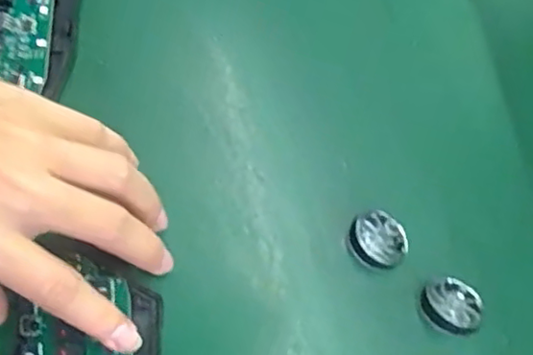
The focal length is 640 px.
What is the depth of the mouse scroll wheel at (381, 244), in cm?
27.6
